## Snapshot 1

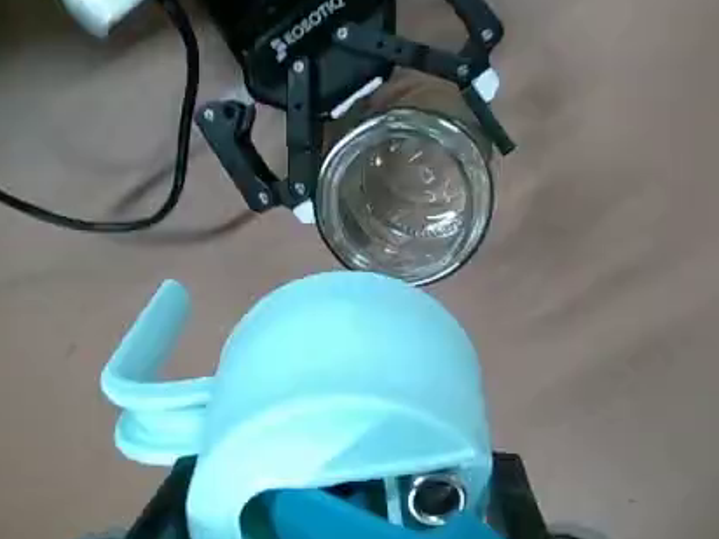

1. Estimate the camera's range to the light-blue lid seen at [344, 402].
11.8 cm
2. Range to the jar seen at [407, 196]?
26.3 cm
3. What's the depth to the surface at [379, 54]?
31.7 cm
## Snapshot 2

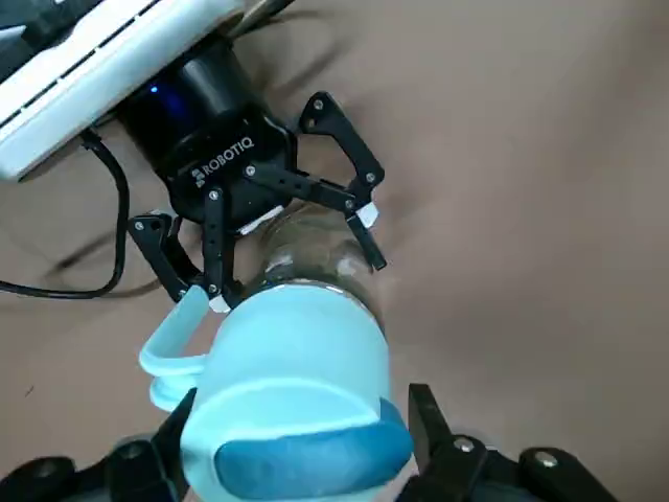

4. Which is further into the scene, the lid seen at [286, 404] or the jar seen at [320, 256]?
the jar
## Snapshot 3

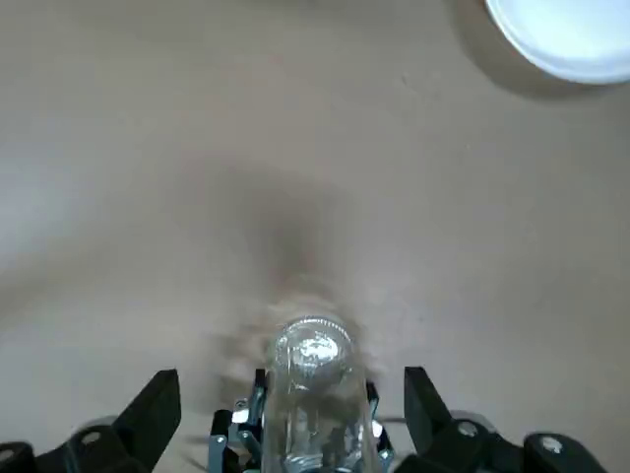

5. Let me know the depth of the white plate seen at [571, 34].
26.4 cm
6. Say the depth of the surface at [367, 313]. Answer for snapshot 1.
14.2 cm
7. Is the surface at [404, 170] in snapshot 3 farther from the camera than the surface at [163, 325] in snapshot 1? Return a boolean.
true
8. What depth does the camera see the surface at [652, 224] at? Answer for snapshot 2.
30.9 cm
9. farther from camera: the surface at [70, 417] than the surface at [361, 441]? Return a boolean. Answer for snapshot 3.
true
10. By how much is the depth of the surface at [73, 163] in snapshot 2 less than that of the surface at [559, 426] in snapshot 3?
8.6 cm
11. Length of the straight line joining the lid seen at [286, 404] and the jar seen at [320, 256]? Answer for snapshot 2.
9.8 cm
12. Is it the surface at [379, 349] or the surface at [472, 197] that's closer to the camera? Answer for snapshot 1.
the surface at [379, 349]
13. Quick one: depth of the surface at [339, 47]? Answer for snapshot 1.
32.2 cm
